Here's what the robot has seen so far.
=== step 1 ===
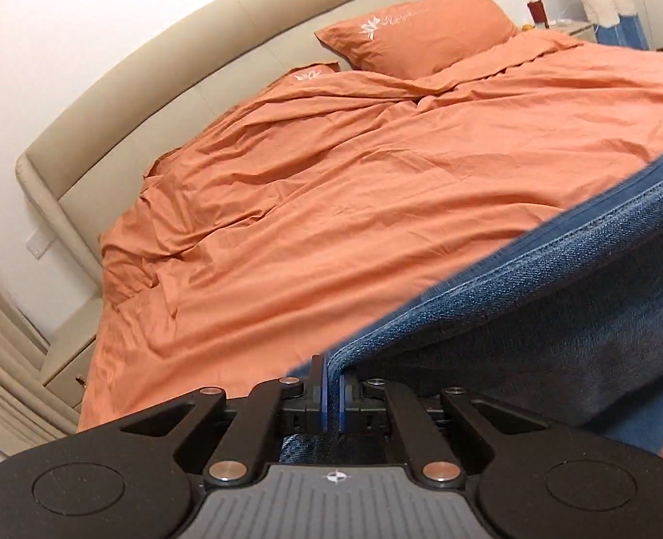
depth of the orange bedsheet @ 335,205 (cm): 65.8
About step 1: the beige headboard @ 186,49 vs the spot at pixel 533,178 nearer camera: spot at pixel 533,178
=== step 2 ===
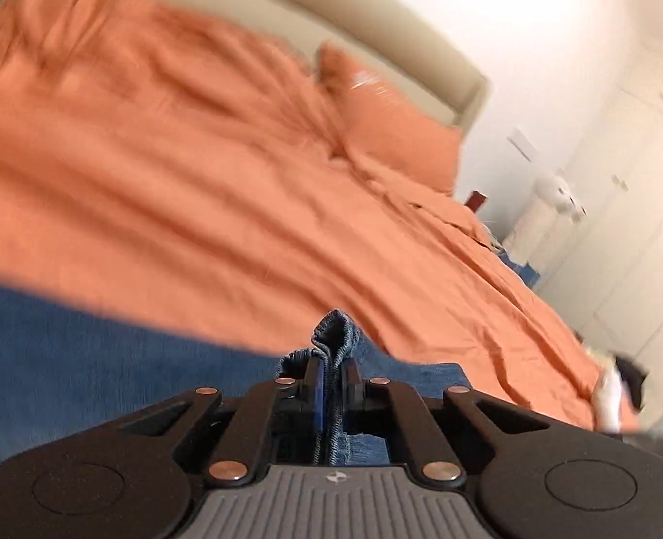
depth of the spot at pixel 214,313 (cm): 28.7
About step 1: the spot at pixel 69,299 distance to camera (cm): 128.7
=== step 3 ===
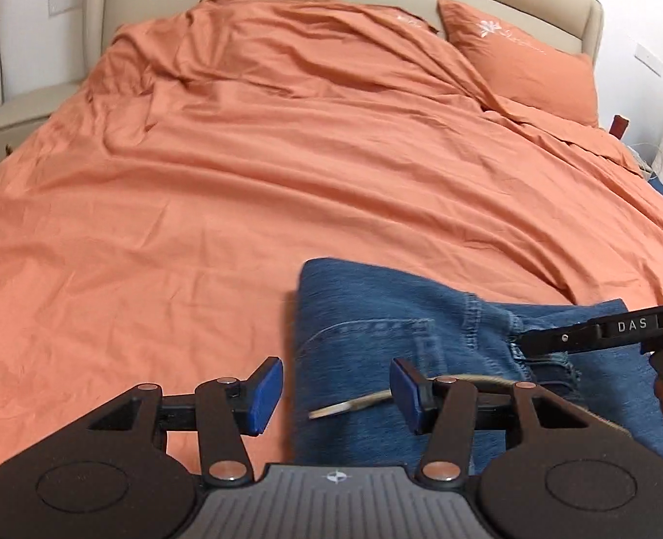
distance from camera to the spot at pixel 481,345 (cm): 24.7
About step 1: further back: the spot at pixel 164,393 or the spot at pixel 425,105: spot at pixel 425,105
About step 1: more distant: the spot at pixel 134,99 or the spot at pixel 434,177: spot at pixel 134,99
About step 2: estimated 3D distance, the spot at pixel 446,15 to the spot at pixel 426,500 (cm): 170.3
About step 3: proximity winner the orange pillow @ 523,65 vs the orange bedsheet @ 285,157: orange bedsheet
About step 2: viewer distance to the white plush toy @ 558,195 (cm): 163.5
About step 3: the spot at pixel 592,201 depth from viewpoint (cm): 58.5
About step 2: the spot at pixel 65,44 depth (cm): 48.0
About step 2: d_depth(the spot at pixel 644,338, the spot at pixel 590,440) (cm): 147.6
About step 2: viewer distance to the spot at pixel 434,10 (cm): 119.8
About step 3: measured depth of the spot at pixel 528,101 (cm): 92.4
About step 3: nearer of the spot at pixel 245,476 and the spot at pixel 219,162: spot at pixel 245,476
